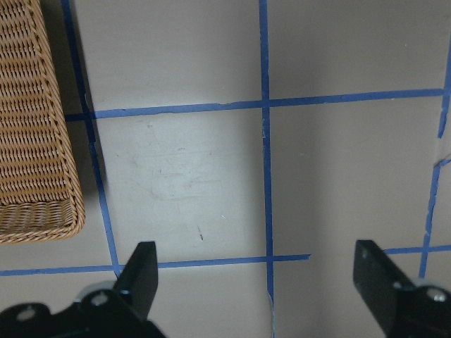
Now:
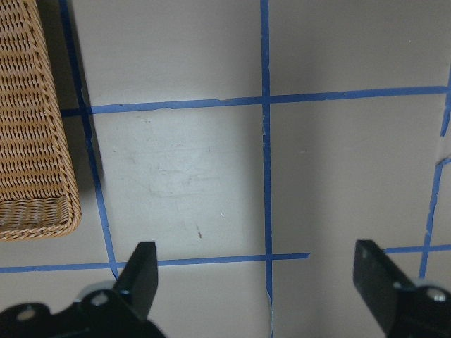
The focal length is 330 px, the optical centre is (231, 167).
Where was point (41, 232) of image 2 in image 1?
[46, 235]
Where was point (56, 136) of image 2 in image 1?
[60, 141]
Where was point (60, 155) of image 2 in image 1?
[64, 159]
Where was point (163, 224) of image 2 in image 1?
[165, 226]
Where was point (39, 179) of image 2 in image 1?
[44, 183]
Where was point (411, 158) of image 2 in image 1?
[409, 159]
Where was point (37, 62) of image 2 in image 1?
[42, 68]
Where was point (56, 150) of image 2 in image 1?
[61, 154]
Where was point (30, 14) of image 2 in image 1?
[36, 22]
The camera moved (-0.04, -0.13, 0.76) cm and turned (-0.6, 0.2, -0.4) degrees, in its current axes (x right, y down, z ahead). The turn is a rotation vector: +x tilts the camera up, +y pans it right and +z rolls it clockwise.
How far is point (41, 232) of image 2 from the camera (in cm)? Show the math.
Same point in image 1: (46, 235)
Lens distortion: small
Without the rotation = (46, 235) rotated by (0.6, -0.2, 0.4) degrees = (44, 230)
Disparity in x = 44 − 41 = 3 px, too small to triangulate
Depth ≈ 40.9 cm
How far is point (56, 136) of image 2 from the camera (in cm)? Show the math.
Same point in image 1: (60, 141)
Lens distortion: small
Without the rotation = (60, 141) rotated by (0.6, -0.2, 0.4) degrees = (59, 136)
Disparity in x = 59 − 56 = 3 px, too small to triangulate
Depth ≈ 37.6 cm
